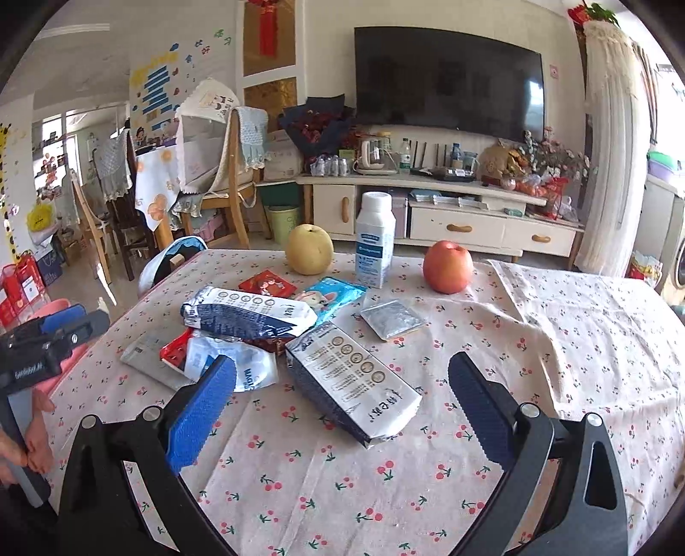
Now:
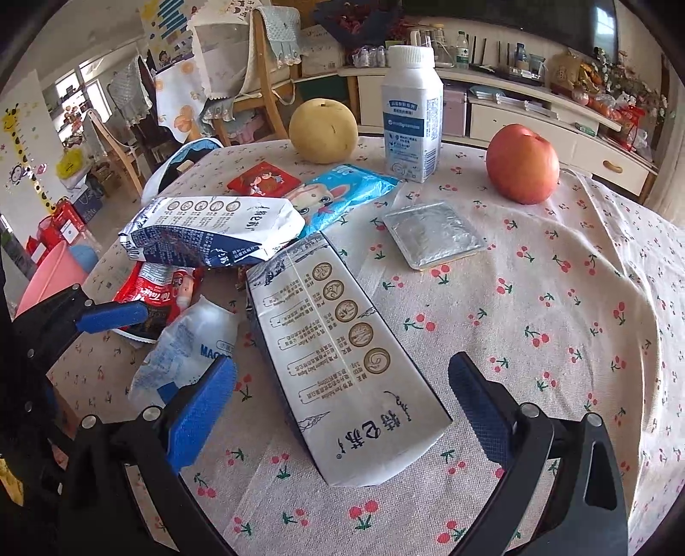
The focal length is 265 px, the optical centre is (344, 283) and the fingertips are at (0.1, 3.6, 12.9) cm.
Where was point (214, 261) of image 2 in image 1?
[264, 334]
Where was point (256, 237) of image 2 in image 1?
[293, 321]
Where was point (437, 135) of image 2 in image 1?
[390, 255]
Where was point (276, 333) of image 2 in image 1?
[319, 373]
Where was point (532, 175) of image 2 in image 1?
[454, 275]
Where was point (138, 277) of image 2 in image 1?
[187, 340]
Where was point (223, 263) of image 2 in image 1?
[269, 336]
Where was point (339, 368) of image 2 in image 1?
[360, 383]
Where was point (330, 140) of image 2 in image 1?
[316, 258]
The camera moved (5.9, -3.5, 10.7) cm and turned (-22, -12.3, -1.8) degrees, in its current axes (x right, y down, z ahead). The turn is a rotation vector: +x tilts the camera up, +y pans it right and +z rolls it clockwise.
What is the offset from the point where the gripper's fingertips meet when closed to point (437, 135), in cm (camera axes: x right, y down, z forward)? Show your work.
Match in image 1: (390, 255)
Lens distortion: too large to triangulate
Estimated depth ≈ 21.0 cm
Right of the camera ≈ 8.8 cm
Down from the camera ≈ -13.9 cm
From the fingertips = (right, down, depth) − fingertips = (8.8, -13.9, 21.0) − (0.1, 3.6, 12.9) = (8.7, -17.5, 8.1) cm
Between the fingers? no
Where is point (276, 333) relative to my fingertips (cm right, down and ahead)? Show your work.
Match in image 1: (319, 373)
Lens distortion: small
Without the rotation = (319, 373) rotated by (22, 12.3, 1.8) degrees = (376, 268)
Parallax in x = 376 − 276 = 100 px
Pixels from centre = 376 − 344 = 32 px
Depth = (focal length × move right − pixels from centre × move ahead) ÷ parallax = (265 × 5.9 − 32 × 10.7) ÷ 100 = (1563.5 − 342.4) ÷ 100 = 1221.1 ÷ 100 = 12.2 cm
Right of the camera = (x − centre x) × depth ÷ focal length = (276 − 344) × 12.2 ÷ 265 = -3.1 cm
Down from the camera = (y − centre y) × depth ÷ focal length = (333 − 283) × 12.2 ÷ 265 = 2.3 cm
From the fingertips = (right, down, depth) − fingertips = (-3.1, 2.3, 12.2) − (0.1, 3.6, 12.9) = (-3.2, -1.3, -0.7) cm
Between the fingers? maybe
